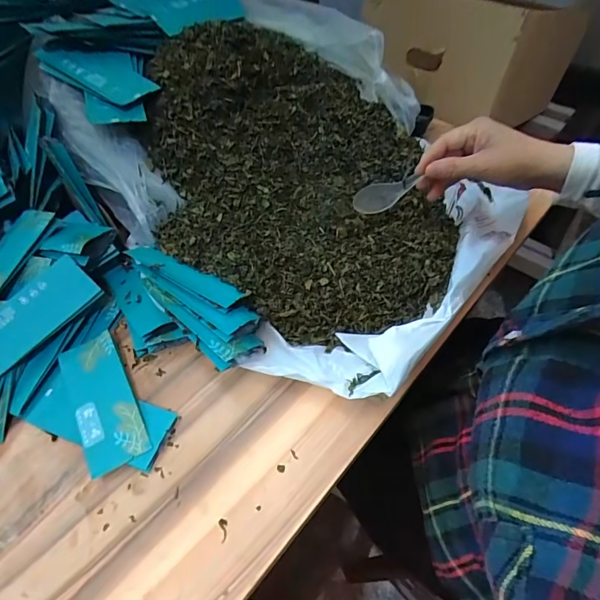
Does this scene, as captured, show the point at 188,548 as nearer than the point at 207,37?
Yes

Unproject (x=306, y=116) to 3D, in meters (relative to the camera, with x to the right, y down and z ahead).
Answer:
(0.008, -0.225, 0.512)

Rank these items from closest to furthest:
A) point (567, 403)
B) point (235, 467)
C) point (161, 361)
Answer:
1. point (567, 403)
2. point (235, 467)
3. point (161, 361)

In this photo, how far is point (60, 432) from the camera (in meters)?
0.385

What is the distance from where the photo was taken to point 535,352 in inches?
9.16

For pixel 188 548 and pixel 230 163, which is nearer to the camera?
pixel 188 548

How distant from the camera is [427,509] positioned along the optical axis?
410 millimetres

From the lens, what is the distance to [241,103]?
1.560 ft

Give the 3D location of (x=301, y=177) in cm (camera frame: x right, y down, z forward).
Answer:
(0.1, -14.7, 49.8)

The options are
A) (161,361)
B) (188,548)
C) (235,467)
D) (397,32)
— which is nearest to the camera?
(188,548)

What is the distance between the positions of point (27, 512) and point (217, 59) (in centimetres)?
47.5

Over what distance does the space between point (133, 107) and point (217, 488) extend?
0.383 metres

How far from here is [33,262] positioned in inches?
16.97

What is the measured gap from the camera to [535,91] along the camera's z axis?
770 mm

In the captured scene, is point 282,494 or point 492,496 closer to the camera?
point 492,496

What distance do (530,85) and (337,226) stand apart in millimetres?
514

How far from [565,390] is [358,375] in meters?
0.197

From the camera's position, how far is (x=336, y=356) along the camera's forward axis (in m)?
0.396

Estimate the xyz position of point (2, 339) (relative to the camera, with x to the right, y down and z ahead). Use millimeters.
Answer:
(-287, 38, 397)

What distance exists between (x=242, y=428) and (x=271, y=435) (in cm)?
2.8

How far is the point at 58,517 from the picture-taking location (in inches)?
13.62

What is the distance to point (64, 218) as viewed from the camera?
0.504 metres

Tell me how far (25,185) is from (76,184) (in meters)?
0.087
